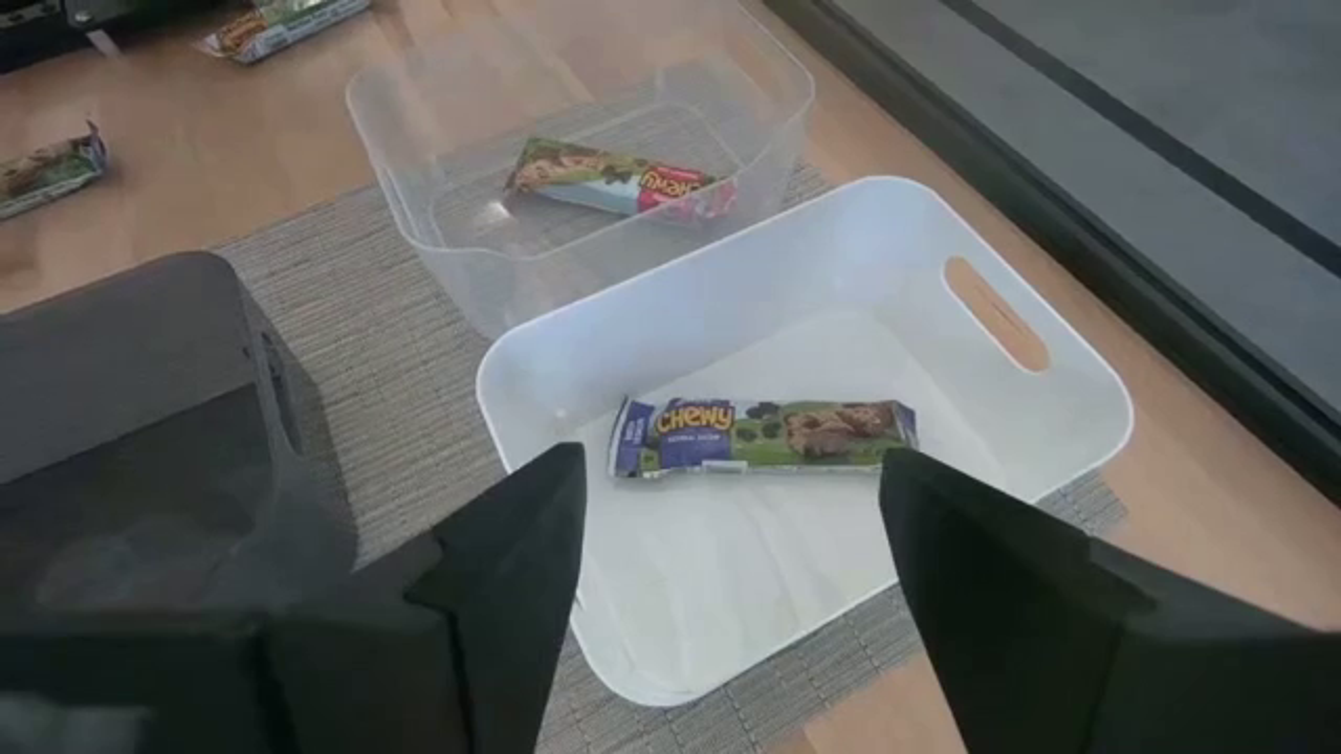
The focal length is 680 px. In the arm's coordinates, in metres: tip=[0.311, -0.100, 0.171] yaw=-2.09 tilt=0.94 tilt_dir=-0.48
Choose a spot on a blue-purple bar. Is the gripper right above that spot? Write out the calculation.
Blue-purple bar: pixel (765, 438)
Spot straight below the gripper: (724, 683)
Error right in the picture ≈ 0.021 m
Error up in the picture ≈ 0.093 m
Picture right, in the arm's axes = (cos(yaw), sin(yaw)) = (cos(-2.09), sin(-2.09)) = (-0.496, -0.868)
Picture up, in the arm's axes = (-sin(yaw), cos(yaw)) = (0.868, -0.496)
Move = error right * picture right + error up * picture up = 0.021 * (-0.496, -0.868) + 0.093 * (0.868, -0.496) = (0.070, -0.064) m
Goal = tip + move = (0.311, -0.100) + (0.070, -0.064) = (0.381, -0.164) m
Length of the move = sqrt(0.070^2 + (-0.064)^2) = 0.095 m
Lined up (within 0.02 m)? 0.095 >= 0.02, so no
